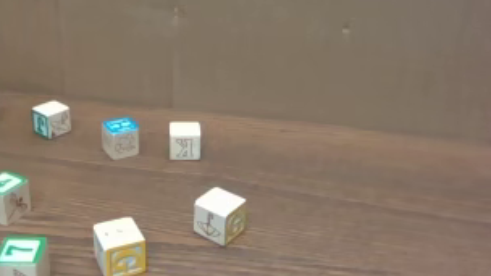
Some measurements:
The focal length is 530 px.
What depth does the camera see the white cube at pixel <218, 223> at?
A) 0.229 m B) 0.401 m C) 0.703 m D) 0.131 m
B
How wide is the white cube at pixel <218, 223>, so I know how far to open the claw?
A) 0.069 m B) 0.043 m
B
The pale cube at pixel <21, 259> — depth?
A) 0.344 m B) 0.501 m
A
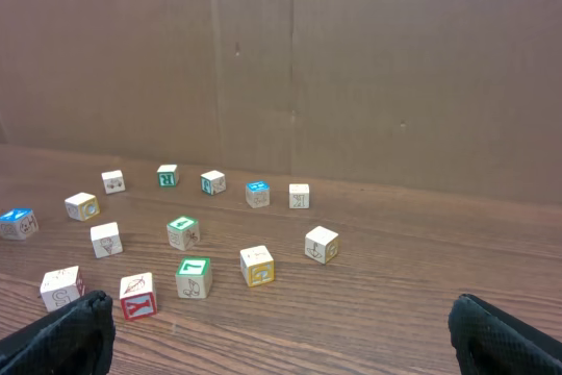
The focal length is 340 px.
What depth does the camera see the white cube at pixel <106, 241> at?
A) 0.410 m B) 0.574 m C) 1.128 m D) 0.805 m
A
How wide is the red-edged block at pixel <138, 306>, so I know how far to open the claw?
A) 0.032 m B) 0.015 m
A
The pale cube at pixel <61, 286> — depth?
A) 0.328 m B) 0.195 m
A
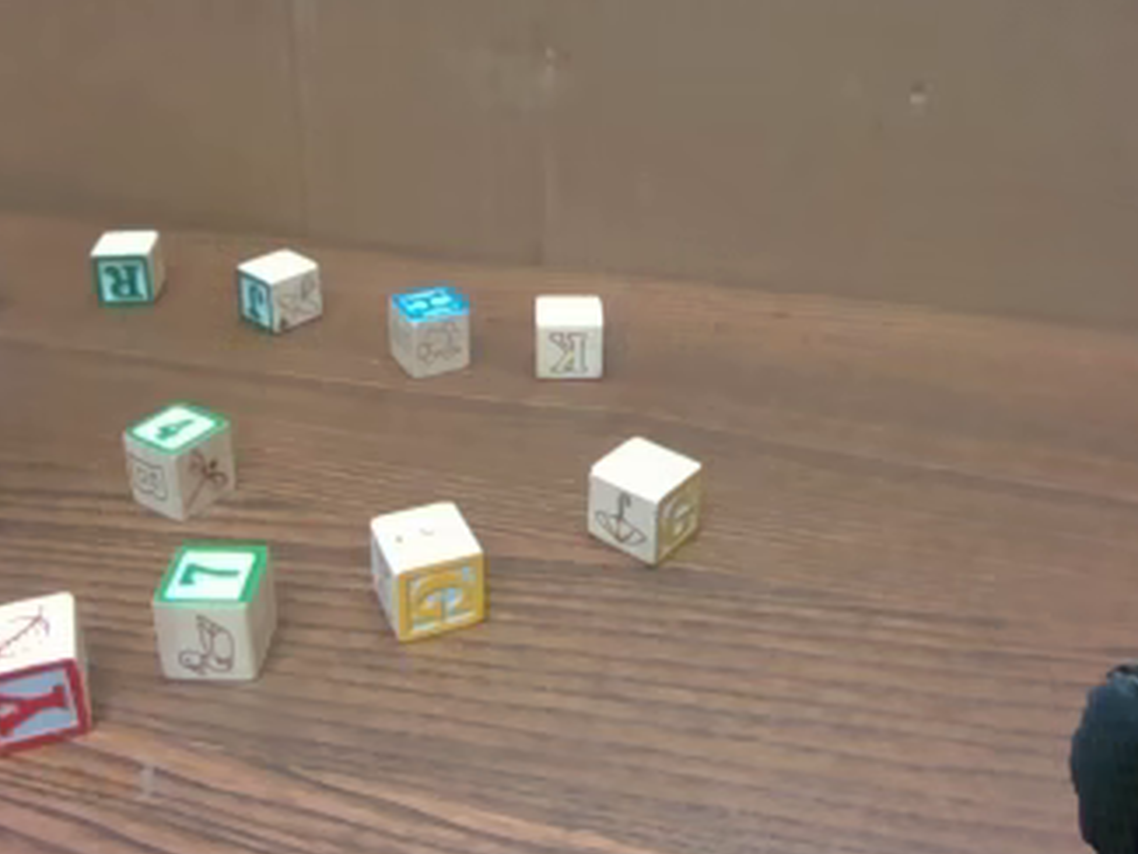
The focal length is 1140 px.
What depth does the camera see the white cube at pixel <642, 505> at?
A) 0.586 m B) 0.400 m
B
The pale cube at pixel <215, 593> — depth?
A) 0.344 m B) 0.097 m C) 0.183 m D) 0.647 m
A
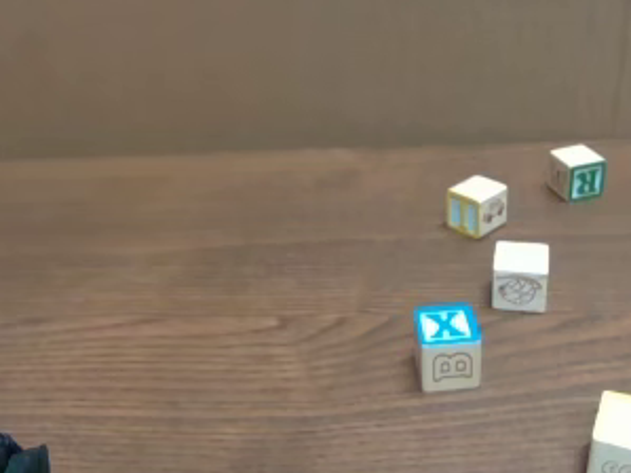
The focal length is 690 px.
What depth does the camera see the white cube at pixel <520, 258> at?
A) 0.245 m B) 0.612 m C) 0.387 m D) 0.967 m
C
